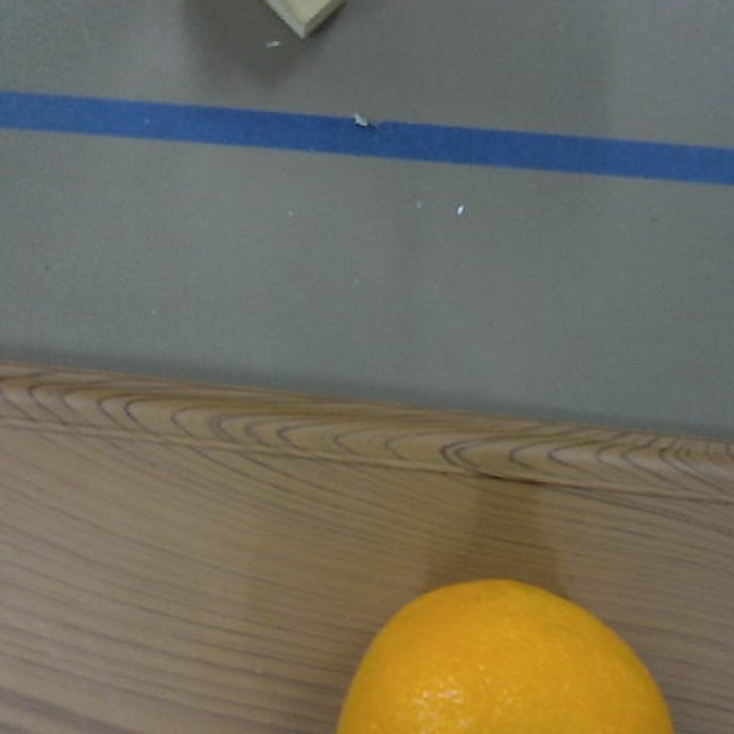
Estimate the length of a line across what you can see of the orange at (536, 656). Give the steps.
Real size ≈ 5.9 cm
Opposite edges: (364, 656), (636, 656)
Size in pixels = 636 − 364 = 272 px
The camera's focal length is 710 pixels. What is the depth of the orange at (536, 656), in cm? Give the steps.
Distance from the camera = focal length × real size ÷ size in pixels = 710 × 5.9 ÷ 272 = 15.4 cm
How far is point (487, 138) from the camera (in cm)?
19.5
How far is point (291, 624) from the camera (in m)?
0.185
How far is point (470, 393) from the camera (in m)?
0.196
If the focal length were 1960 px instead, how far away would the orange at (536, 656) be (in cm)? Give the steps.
Distance from the camera = focal length × real size ÷ size in pixels = 1960 × 5.9 ÷ 272 = 42.5 cm
